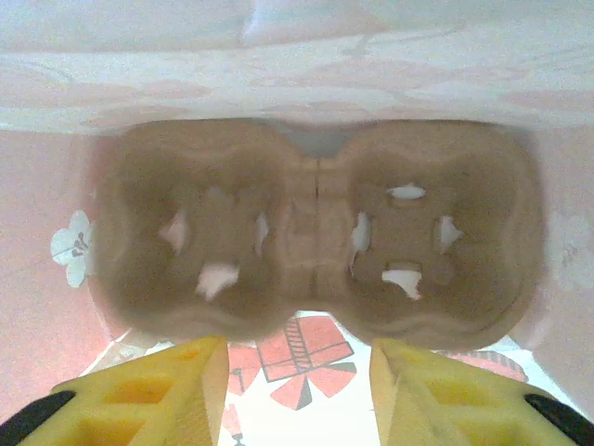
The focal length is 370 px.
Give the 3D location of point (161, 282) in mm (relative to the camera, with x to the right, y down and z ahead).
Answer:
(-68, 30, 185)

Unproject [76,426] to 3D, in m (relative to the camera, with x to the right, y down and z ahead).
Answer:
(-0.034, 0.031, 0.056)

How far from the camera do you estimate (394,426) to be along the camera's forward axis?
2.90 inches

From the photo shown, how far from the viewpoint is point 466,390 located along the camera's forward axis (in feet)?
0.232

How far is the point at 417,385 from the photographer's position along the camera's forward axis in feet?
0.220

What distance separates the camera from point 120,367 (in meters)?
0.072

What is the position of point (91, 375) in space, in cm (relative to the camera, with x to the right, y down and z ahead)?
(-3.9, 2.9, 6.9)

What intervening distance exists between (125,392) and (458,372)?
0.214 ft

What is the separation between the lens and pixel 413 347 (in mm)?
84

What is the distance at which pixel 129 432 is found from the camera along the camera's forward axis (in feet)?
0.193

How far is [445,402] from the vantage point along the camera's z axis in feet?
0.234

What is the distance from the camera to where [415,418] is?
6.2cm

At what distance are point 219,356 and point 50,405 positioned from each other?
0.034 meters

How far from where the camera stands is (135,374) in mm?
71
